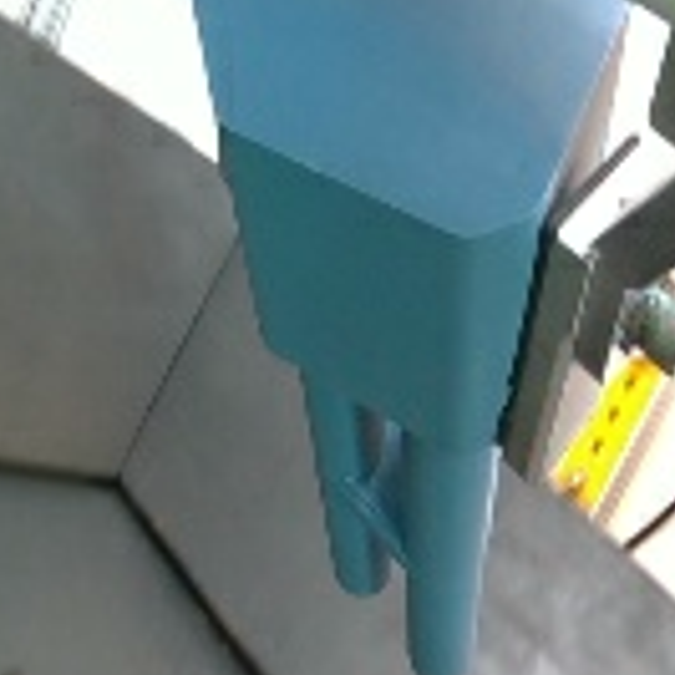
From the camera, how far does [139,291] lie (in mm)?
546

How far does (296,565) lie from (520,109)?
0.375 meters

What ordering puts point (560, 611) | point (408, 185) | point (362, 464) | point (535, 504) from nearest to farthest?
point (408, 185)
point (362, 464)
point (560, 611)
point (535, 504)

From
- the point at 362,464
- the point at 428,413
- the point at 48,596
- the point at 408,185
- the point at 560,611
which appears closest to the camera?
the point at 408,185

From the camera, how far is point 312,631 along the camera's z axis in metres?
0.439

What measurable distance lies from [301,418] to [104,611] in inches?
6.83

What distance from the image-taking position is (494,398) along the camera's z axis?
4.99 inches

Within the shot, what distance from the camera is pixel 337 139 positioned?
11.3 centimetres

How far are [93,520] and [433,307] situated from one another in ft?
1.296

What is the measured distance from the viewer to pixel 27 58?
0.497 m

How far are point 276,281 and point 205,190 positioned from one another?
0.505m

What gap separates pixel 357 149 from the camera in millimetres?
112

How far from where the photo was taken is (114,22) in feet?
3.219

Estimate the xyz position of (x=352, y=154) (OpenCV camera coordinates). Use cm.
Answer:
(0.2, -1.9, 11.2)

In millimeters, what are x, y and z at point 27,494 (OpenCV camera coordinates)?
(-174, 67, 443)

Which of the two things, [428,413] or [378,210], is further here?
[428,413]

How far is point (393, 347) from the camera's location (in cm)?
12.4

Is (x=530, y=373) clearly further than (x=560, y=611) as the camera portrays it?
No

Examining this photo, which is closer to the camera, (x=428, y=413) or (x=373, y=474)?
(x=428, y=413)

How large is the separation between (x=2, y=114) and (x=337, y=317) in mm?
409

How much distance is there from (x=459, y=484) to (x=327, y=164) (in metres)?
0.061

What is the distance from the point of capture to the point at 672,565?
1.761 feet

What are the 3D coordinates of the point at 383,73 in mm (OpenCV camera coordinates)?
(7, -28, 118)
